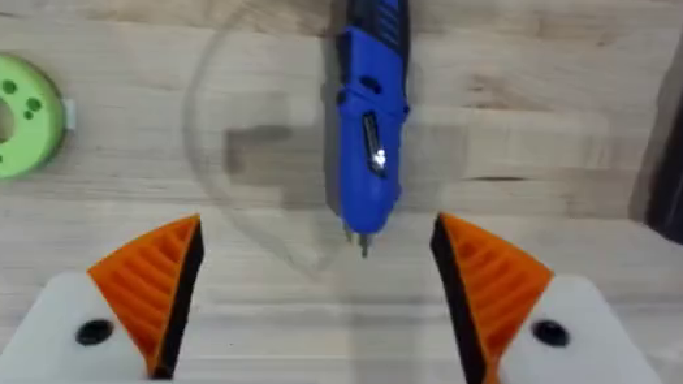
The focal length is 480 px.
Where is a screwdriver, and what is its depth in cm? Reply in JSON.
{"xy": [370, 103], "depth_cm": 33.8}
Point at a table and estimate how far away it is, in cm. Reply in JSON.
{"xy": [565, 96], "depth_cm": 39.2}
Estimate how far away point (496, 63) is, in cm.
37.8
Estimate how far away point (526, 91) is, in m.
0.388
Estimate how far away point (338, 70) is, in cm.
36.8
